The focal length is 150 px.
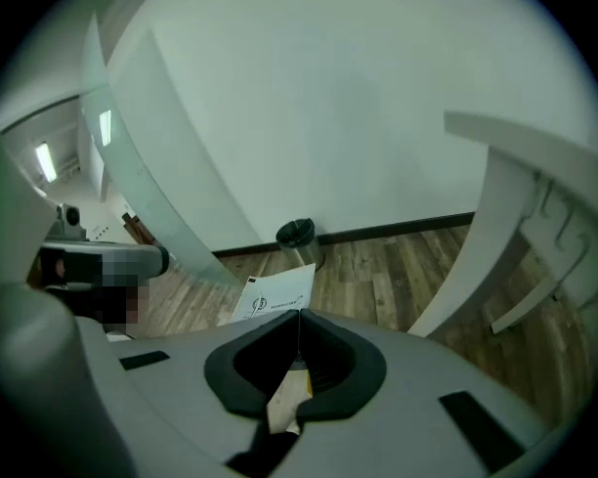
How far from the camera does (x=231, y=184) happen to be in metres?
0.931

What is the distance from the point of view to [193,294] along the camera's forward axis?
119.8 centimetres

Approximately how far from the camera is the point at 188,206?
3.828 ft

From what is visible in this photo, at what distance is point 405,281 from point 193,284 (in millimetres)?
1793

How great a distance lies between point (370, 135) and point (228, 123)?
77.8 centimetres

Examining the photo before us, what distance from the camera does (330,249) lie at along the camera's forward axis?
1.038m

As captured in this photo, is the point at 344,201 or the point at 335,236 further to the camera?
the point at 335,236

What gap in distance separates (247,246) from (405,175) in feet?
4.254

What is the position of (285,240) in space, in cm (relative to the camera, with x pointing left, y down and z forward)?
(8.5, 1.3, 94.3)

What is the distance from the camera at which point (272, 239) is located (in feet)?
3.854

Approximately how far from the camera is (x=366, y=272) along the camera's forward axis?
2.635ft

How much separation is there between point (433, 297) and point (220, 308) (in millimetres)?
1336

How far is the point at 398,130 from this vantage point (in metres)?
0.526

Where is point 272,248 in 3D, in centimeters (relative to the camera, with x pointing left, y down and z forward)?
(22.8, 8.3, 123.4)

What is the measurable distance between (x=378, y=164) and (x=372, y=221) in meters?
0.359

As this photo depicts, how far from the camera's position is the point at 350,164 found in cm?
70.1

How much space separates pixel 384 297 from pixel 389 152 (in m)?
0.737

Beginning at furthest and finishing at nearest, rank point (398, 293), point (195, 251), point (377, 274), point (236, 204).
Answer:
point (236, 204) > point (195, 251) > point (377, 274) > point (398, 293)

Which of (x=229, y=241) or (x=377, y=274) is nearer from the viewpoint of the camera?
(x=377, y=274)

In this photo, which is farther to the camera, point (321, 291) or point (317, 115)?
point (321, 291)

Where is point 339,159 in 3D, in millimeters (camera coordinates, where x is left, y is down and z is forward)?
(-211, -413, 698)

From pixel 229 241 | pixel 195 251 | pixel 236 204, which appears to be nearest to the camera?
pixel 195 251

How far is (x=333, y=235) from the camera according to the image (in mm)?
1017
